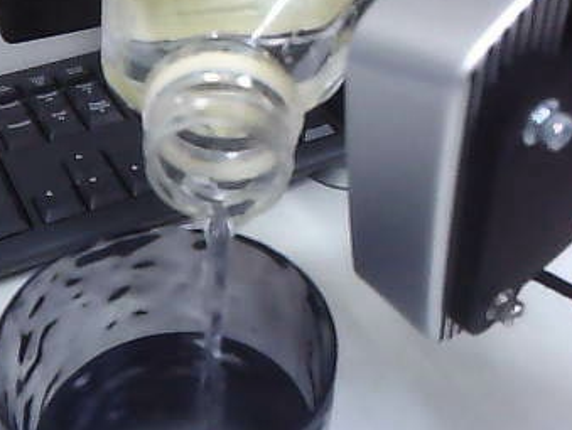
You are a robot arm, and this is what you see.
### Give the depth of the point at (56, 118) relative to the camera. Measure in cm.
36.1cm.

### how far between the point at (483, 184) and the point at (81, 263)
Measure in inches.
About 4.2in apart.

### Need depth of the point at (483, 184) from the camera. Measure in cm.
The depth is 12.2cm.

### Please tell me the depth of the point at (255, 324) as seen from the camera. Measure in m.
It's about 0.205m away.

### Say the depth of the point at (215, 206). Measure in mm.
Around 154mm.

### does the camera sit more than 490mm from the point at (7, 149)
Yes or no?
no

